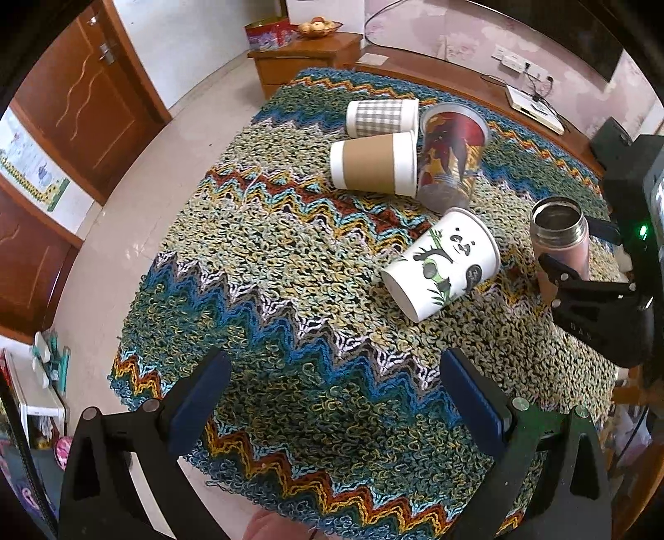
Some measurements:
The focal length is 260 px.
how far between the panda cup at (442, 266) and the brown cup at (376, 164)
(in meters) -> 0.114
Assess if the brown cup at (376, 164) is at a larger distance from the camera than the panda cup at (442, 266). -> Yes.
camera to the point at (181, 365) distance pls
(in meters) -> 0.220
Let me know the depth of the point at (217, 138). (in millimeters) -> 1287
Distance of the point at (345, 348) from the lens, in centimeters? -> 22.0
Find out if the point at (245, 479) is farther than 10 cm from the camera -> Yes.
